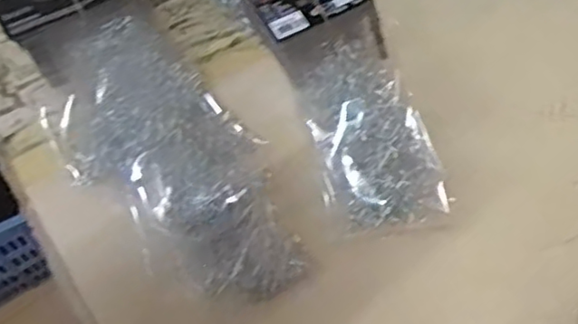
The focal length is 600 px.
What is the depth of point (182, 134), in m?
0.449
